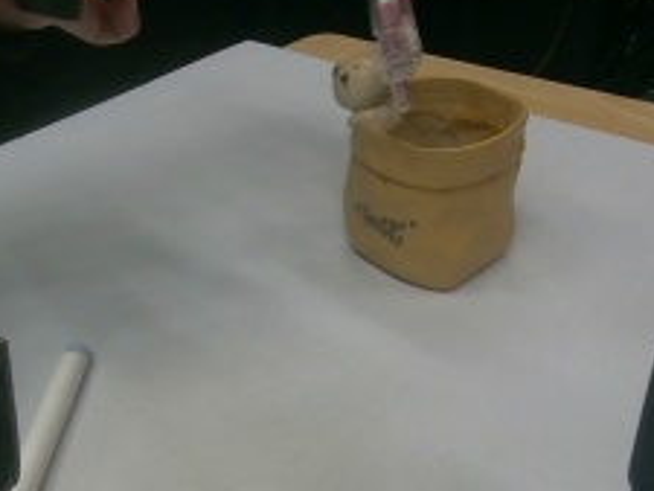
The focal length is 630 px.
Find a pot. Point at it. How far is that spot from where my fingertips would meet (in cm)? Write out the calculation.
Where the fingertips would meet: pixel (308, 364), depth ≈ 11.2 cm
Pot: pixel (434, 199), depth ≈ 27.3 cm
Forward = object depth - fingertip depth = 27.3 - 11.2 = 16.1 cm
Right of the fingertips ≈ 6.8 cm
Down from the fingertips ≈ -6.2 cm
Total distance = √(forward² + right² + down²) = √(16.1² + 6.8² + (-6.2)²) = 18.5 cm
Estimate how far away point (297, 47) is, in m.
0.639
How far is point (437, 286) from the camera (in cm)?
30.4
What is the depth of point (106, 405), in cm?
28.4
